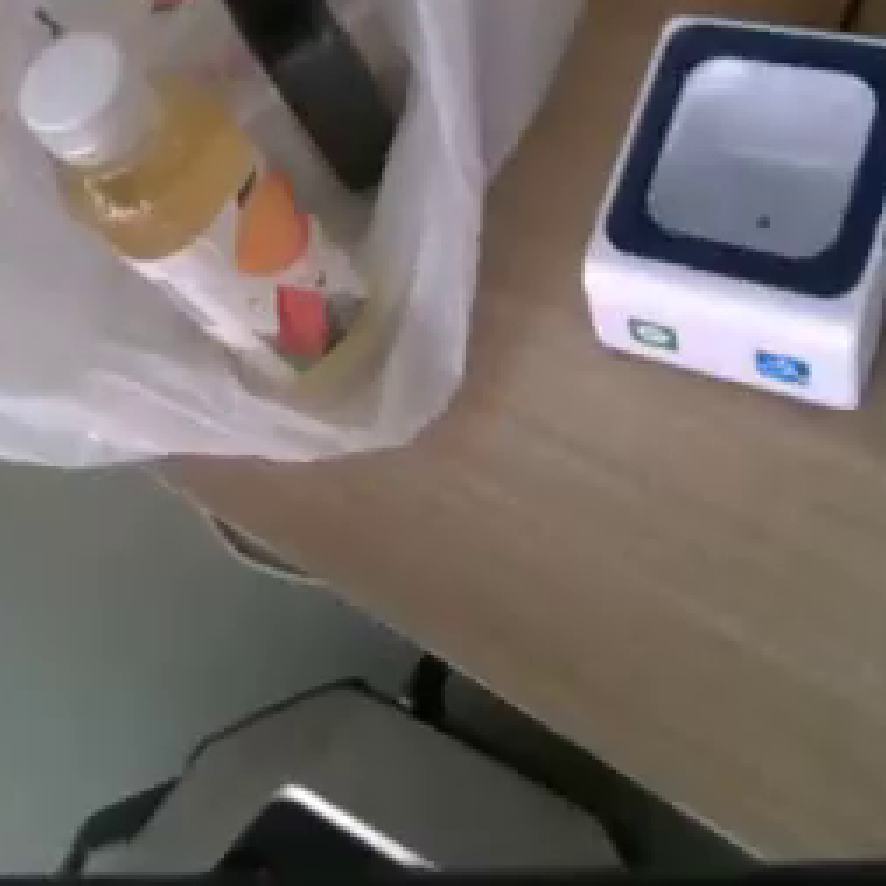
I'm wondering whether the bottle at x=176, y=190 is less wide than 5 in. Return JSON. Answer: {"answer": true}
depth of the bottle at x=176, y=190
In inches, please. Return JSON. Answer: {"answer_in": 14.3}
